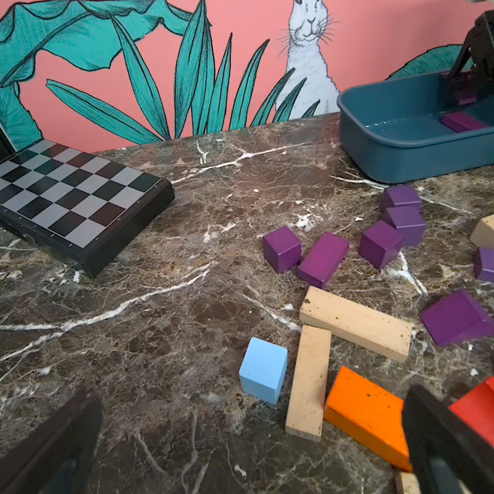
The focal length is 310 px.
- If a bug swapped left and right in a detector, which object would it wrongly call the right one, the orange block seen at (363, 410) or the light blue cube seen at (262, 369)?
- the light blue cube
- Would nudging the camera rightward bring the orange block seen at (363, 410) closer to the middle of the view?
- yes
